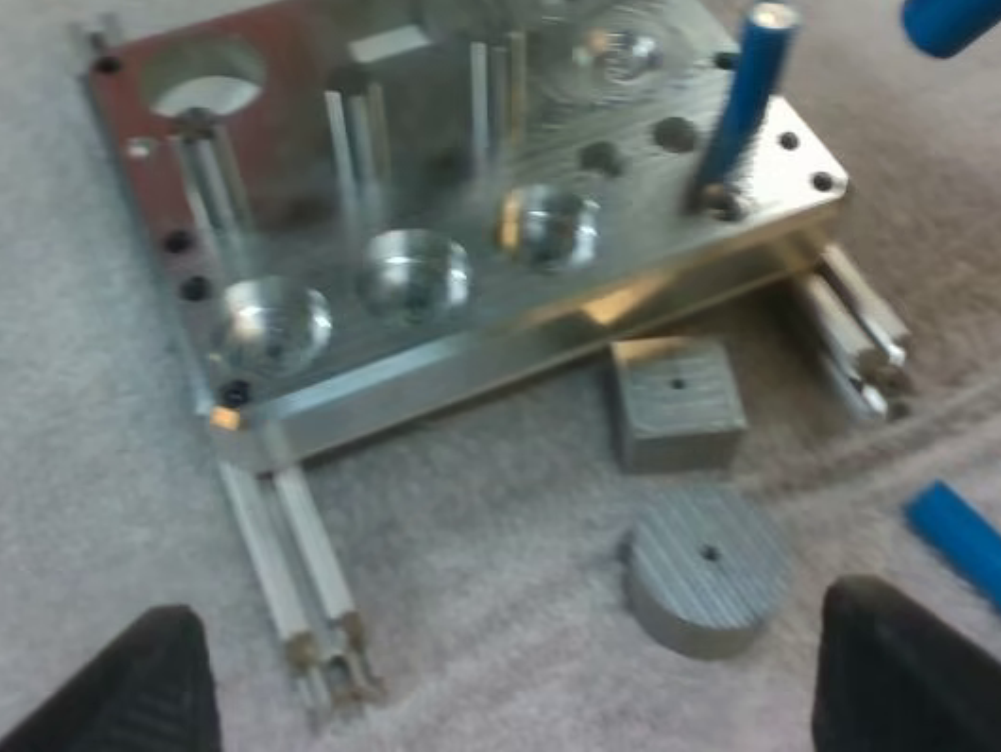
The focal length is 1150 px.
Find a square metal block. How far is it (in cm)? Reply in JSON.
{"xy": [680, 416], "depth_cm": 39.6}
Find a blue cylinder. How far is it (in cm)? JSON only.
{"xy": [939, 514], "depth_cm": 39.2}
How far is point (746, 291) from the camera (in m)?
0.462
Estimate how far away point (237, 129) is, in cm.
43.3
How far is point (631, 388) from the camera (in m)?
0.404
